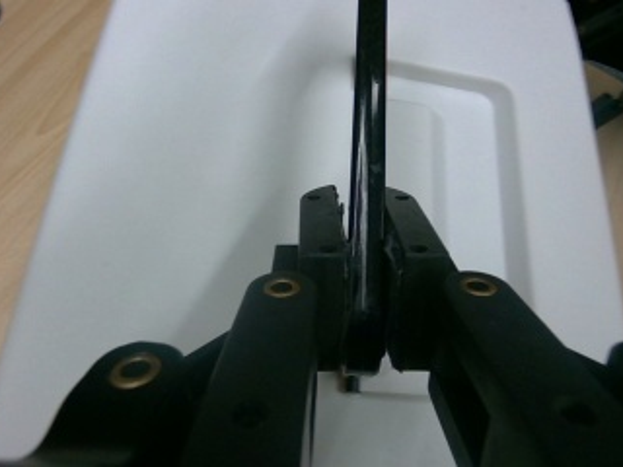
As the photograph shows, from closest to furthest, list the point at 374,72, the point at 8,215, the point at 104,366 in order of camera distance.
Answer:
the point at 104,366, the point at 374,72, the point at 8,215

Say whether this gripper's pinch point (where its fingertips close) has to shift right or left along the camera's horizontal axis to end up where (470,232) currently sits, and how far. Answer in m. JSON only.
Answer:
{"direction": "right", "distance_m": 0.064}

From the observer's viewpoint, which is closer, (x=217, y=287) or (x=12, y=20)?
(x=217, y=287)

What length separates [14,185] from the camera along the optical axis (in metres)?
0.258

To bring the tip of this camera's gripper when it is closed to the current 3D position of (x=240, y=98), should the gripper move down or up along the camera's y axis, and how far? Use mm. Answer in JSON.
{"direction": "up", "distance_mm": 57}

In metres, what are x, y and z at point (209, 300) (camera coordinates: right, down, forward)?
(-0.039, 0.026, 0.162)

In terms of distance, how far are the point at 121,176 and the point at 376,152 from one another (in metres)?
0.111

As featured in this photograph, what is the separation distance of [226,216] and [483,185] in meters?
0.120

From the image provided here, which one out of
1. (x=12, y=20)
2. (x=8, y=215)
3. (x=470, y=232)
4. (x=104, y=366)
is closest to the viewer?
(x=104, y=366)

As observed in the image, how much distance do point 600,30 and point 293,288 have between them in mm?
329

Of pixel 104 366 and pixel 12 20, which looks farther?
pixel 12 20

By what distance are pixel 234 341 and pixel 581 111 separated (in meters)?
0.219

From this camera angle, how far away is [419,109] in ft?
0.687

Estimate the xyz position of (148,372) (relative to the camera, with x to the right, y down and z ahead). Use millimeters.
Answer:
(-23, 20, 61)

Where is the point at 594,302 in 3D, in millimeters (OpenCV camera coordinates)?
(120, 29, 174)

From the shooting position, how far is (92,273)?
6.05 inches

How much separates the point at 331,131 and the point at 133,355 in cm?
15.6

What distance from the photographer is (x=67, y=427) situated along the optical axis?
0.173ft

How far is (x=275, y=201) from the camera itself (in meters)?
0.183

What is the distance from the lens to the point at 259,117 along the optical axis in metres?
0.192

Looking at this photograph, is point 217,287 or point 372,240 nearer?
point 372,240

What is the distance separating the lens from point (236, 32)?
20.1 centimetres

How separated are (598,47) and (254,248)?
0.993 feet

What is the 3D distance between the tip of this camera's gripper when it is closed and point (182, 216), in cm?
8.6

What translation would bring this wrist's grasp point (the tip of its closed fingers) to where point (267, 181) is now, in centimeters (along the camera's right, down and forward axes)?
(-2.7, -1.8, 7.7)

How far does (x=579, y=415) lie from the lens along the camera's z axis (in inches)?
2.00

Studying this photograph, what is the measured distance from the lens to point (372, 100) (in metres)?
0.104
